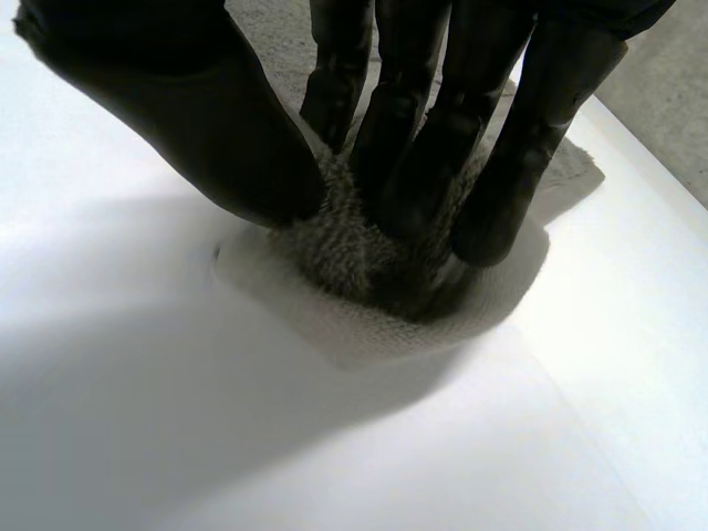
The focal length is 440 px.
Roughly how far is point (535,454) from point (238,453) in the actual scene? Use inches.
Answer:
Roughly 4.0 inches in a straight line.
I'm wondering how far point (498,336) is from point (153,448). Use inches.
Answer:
Approximately 5.0 inches.
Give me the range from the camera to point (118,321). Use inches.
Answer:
Close to 4.5 inches.
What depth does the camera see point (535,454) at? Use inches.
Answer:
Depth: 5.8 inches.
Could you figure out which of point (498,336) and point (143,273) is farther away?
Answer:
Point (498,336) is further away.
